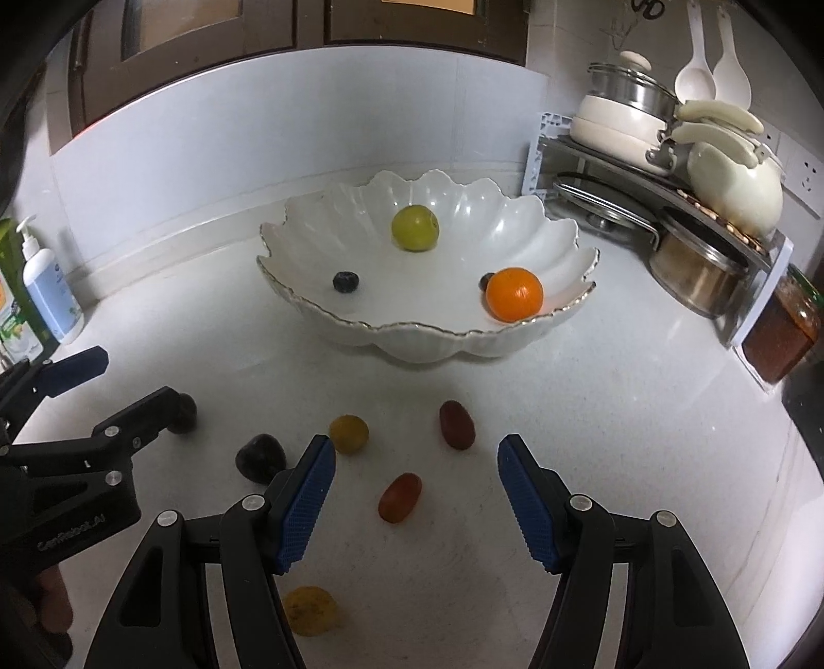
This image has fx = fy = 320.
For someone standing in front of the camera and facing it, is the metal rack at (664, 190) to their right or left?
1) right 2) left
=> 2
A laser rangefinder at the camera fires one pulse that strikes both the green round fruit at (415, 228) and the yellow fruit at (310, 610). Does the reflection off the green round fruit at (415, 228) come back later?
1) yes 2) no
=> 1
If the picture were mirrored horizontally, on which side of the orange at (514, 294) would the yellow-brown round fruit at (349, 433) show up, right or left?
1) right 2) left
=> 1
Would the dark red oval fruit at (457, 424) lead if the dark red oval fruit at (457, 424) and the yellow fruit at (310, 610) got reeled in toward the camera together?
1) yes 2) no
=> 2
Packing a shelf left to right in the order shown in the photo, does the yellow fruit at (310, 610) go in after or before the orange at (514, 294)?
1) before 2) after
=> 1
